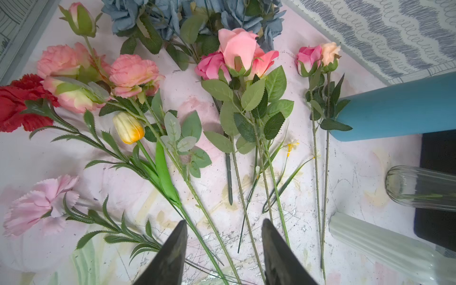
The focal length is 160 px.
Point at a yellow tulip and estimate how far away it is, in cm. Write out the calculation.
Location: (128, 126)
Endpoints: (120, 112), (136, 141)
Apparent span = √((136 − 120)² + (141 − 112)²) = 33 px
True span ≈ 4.3 cm
Distance = focal length × true span / apparent span = 160 × 4.3 / 33 = 20.8 cm
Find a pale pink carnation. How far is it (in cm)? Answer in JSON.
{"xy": [39, 205], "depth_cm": 17.7}
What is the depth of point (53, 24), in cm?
22.3
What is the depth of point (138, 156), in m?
0.247
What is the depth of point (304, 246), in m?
0.347
